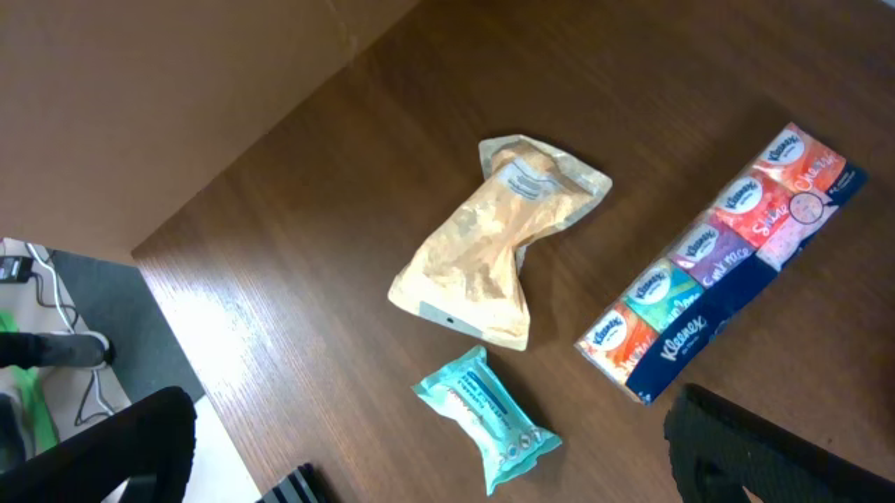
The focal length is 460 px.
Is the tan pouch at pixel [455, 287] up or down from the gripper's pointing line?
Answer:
down
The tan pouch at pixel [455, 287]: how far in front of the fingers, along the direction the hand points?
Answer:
about 312 mm
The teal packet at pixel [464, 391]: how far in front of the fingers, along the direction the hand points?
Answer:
about 241 mm
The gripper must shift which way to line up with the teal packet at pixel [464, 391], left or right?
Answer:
right
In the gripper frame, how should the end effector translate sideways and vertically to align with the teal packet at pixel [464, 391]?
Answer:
15 mm to the right; 220 mm down
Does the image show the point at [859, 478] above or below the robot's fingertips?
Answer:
below
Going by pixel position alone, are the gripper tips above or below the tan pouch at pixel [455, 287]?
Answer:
below
